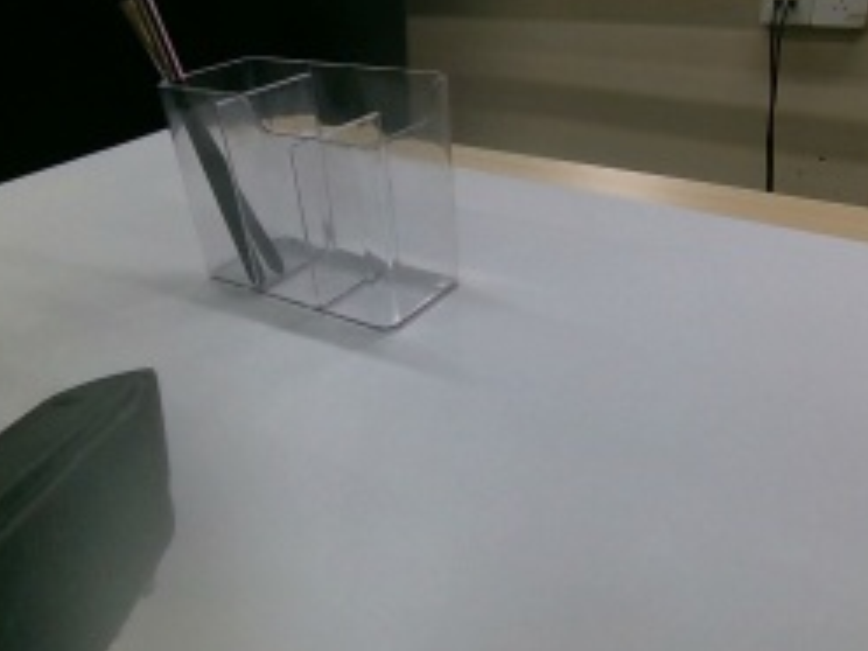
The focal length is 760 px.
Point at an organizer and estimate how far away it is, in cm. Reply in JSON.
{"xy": [313, 141], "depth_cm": 30.6}
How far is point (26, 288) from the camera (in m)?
0.405
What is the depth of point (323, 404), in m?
0.296
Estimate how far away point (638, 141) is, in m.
1.575
